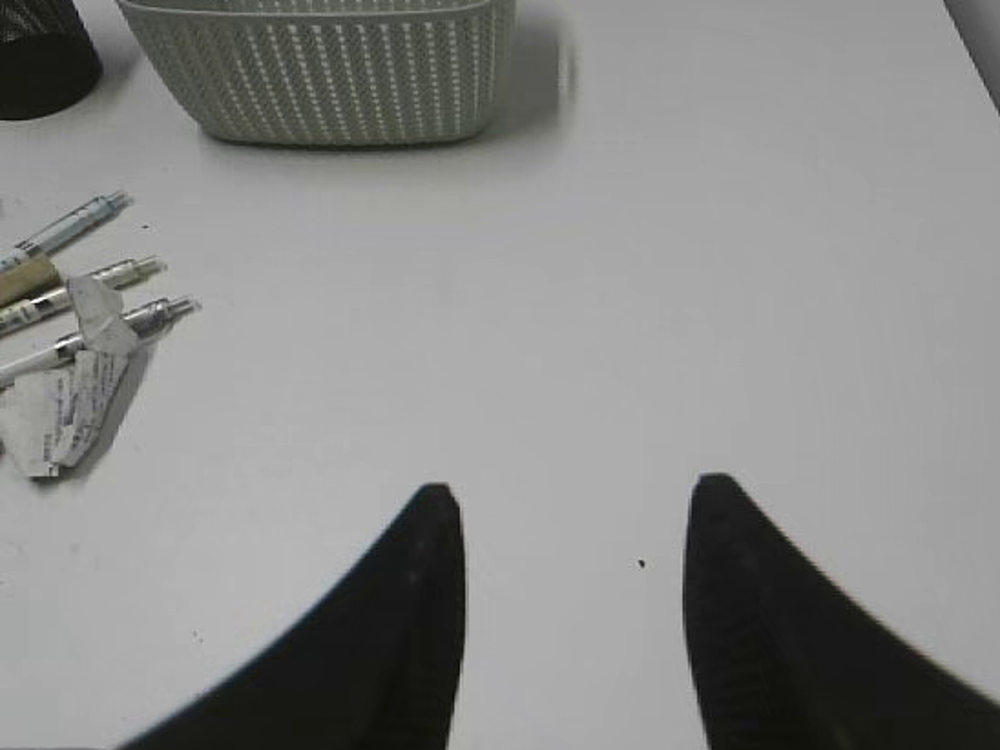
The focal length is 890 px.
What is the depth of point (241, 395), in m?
0.41
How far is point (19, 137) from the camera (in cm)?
52.2
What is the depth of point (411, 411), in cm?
40.3
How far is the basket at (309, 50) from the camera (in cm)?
45.7
